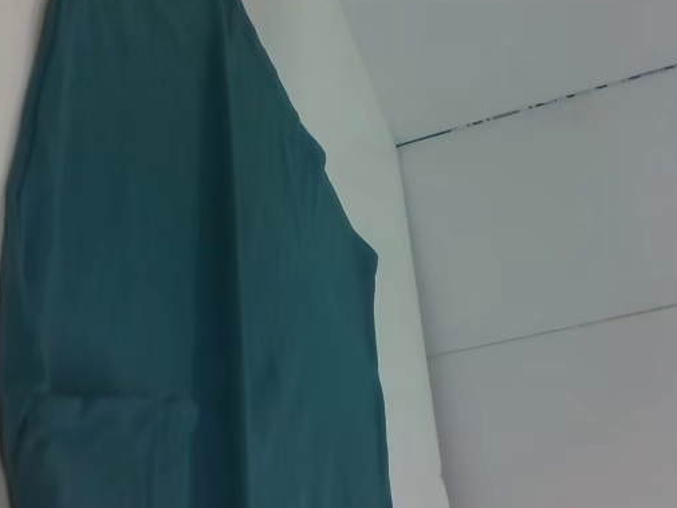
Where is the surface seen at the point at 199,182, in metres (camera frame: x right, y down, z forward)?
(-0.078, -0.040, 0.452)

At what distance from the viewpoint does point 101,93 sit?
362 millimetres

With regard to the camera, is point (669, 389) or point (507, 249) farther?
point (507, 249)

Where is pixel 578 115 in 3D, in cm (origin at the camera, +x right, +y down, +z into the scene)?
(36.8, -21.3, 128.0)

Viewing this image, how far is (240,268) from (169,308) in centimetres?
7.2

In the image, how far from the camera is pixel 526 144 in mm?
1285

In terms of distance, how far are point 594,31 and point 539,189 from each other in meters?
0.24

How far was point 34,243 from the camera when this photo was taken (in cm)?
28.2

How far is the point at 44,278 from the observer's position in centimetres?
28.1

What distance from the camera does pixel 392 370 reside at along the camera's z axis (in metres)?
0.86

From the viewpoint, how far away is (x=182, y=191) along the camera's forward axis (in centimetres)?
42.8

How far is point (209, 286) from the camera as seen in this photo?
1.396ft

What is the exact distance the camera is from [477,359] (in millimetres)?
1123

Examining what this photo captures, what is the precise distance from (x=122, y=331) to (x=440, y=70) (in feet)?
3.28

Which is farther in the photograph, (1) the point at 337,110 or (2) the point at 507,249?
(2) the point at 507,249

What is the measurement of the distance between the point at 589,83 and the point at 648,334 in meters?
0.42

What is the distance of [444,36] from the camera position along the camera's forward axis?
1.20 m

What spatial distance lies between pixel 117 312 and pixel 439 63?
3.255 feet

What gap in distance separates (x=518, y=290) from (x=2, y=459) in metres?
0.98

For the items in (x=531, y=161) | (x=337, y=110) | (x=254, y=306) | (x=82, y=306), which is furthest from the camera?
(x=531, y=161)

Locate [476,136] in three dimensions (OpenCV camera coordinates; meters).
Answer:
(0.221, -0.190, 1.325)

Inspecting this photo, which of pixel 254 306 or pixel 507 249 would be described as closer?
pixel 254 306

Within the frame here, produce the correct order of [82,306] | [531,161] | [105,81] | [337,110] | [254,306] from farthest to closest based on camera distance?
1. [531,161]
2. [337,110]
3. [254,306]
4. [105,81]
5. [82,306]
